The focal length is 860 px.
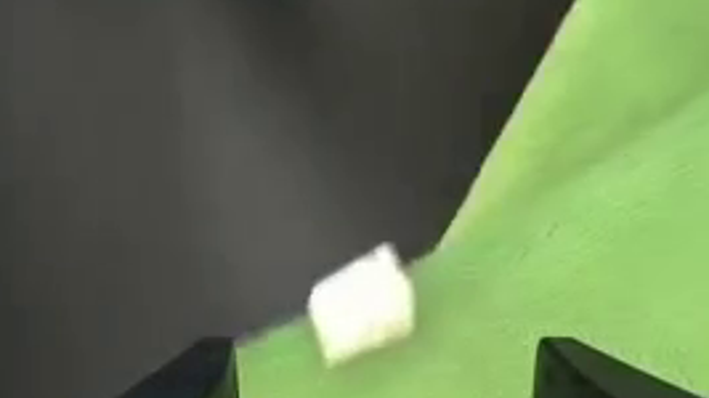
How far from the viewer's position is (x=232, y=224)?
0.788ft

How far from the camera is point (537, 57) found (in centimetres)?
24.4

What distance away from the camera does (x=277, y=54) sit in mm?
261

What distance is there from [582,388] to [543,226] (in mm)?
128

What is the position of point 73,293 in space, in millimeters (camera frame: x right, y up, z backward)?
(-80, -27, -240)

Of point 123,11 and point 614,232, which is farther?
point 123,11

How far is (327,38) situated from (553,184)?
0.083m

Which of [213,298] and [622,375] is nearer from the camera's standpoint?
[622,375]

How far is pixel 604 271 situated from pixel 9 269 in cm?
16.6

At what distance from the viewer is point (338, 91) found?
0.252 m

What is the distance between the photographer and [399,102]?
24.7 centimetres

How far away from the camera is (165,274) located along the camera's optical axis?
23.8 centimetres

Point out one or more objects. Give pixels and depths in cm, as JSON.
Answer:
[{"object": "small white tag", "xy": [359, 306], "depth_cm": 21.3}]

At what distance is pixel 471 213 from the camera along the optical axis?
0.225 meters

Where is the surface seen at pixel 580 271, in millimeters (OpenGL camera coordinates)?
(55, -18, -212)

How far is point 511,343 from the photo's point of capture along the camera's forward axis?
0.684 ft

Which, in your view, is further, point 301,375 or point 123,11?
point 123,11

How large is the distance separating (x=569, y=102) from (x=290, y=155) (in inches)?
3.05
